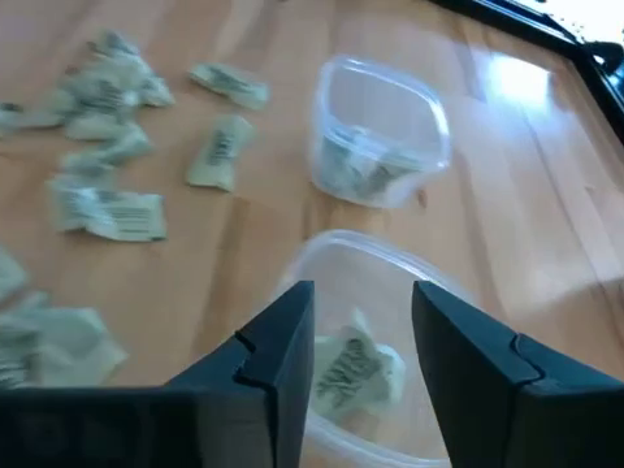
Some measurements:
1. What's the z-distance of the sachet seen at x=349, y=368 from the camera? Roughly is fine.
About 0.19 metres.
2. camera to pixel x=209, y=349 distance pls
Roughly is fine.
About 0.19 metres.
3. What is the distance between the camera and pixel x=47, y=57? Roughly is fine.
About 0.27 metres.
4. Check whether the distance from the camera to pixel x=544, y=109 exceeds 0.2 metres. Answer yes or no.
Yes.
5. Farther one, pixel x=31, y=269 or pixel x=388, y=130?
Pixel x=388, y=130.
